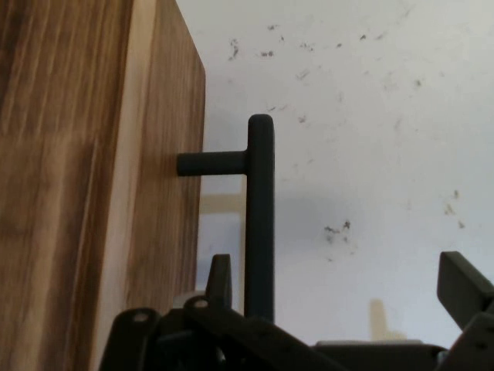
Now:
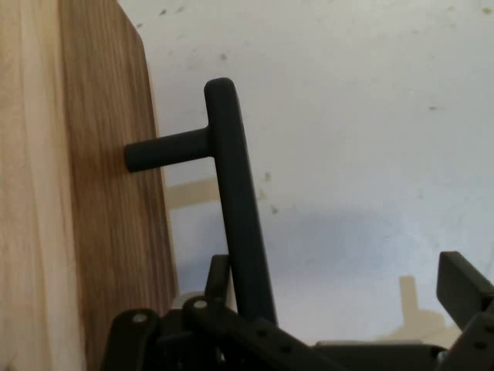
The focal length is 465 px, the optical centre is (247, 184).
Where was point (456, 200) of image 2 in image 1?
out of view
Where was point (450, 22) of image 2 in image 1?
out of view
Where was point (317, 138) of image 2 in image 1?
out of view
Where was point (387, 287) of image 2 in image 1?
out of view
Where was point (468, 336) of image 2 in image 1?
on the gripper
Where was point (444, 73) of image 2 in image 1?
out of view
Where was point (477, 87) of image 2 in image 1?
out of view
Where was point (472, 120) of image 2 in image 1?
out of view
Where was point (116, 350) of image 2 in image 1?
on the gripper
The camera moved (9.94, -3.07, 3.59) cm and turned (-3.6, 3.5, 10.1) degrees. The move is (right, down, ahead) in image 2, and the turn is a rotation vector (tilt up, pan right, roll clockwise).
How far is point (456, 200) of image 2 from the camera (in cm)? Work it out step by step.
In image 1: out of view, so can't triangulate
Depth by eye ~ 24.8 cm
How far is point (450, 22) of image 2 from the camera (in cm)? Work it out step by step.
In image 1: out of view, so can't triangulate
Depth by eye ~ 27.3 cm
